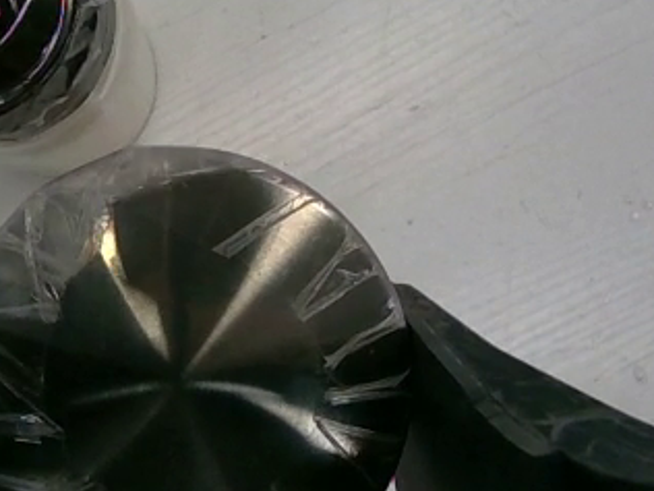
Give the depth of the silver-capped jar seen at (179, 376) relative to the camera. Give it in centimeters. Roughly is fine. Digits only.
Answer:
11
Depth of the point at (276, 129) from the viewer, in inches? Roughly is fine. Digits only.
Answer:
11
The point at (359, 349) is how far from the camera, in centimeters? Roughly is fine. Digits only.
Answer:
11
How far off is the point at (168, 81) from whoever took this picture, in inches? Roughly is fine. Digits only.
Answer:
10
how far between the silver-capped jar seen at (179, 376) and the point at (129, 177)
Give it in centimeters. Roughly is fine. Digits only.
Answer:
3
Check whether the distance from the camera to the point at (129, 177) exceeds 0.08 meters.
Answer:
yes
